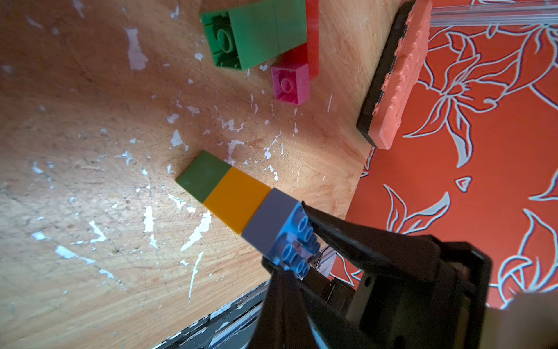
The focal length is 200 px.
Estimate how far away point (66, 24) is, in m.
0.087
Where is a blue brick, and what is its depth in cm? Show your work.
Position in the image: (277, 231)
Edges: (269, 259), (303, 210)
Span in the image = √((303 − 269)² + (259 − 210)²) = 60 px
True span ≈ 3.3 cm
Depth = focal length × true span / span in the image = 200 × 3.3 / 60 = 11.0 cm
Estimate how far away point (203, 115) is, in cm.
15.0
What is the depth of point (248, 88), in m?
0.175
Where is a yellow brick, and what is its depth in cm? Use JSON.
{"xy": [235, 199], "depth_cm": 12.5}
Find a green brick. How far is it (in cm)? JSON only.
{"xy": [204, 172], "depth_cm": 14.3}
